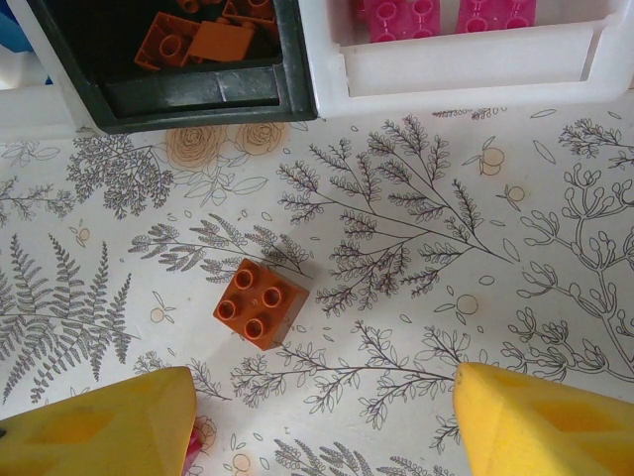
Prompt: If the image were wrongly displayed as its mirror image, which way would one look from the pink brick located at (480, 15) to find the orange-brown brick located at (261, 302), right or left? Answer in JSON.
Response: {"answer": "right"}

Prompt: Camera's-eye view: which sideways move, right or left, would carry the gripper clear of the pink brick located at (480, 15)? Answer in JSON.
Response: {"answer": "left"}

